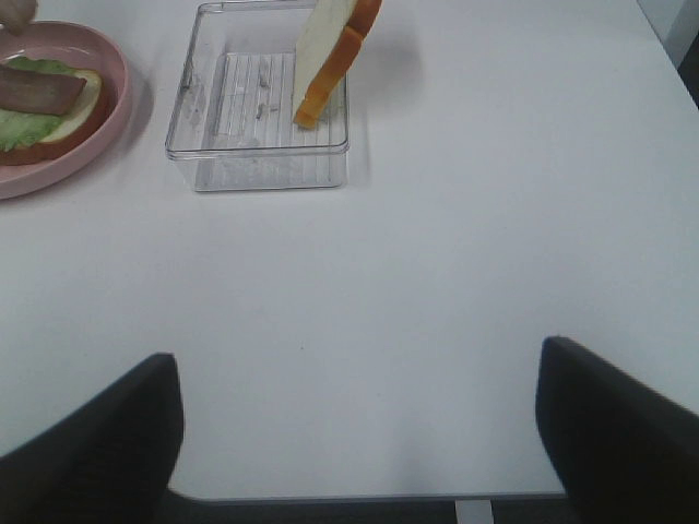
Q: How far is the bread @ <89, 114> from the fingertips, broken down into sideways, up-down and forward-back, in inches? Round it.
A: Left by 8 inches, then up by 0 inches, then forward by 14 inches.
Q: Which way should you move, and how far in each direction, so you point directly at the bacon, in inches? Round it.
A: Left by 10 inches, then up by 1 inch.
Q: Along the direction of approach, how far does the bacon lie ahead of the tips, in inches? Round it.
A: 15 inches.
